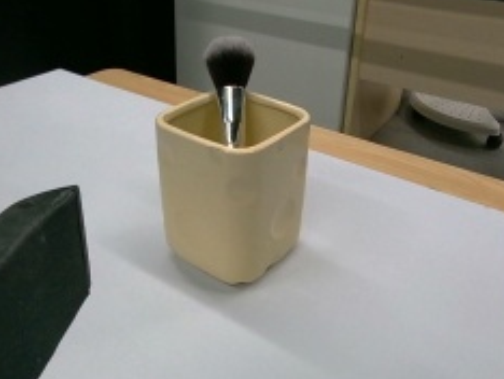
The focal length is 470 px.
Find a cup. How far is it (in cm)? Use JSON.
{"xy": [233, 188], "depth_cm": 27.2}
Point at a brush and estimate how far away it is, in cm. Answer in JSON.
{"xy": [227, 57], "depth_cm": 31.8}
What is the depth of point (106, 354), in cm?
27.2
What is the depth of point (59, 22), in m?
1.54
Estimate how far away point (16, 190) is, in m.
0.42
